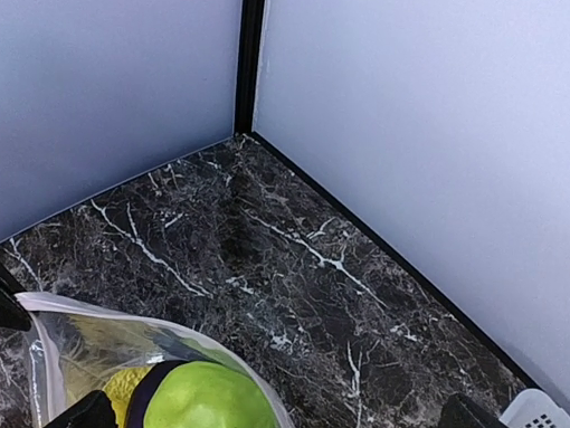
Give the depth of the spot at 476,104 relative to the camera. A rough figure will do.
44 centimeters

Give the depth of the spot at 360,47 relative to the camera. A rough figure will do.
54 centimeters

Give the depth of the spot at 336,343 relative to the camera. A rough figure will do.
50 centimeters

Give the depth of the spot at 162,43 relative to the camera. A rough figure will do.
59 centimeters

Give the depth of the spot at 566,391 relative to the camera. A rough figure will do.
45 centimeters

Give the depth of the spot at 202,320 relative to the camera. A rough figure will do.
50 centimeters

